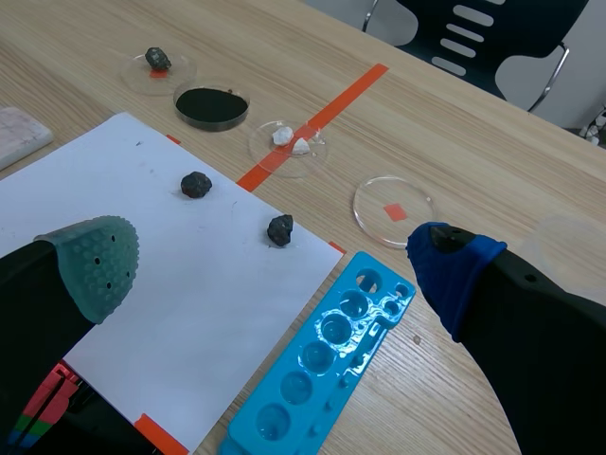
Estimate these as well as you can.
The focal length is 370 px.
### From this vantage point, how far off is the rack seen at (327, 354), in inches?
around 9 in

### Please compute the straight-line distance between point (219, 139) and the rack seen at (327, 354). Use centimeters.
around 28 cm

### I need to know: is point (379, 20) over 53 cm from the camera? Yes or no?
yes

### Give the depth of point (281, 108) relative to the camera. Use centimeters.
around 47 cm

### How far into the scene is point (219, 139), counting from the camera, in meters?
around 0.42 m

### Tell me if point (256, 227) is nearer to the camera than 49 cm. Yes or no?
yes

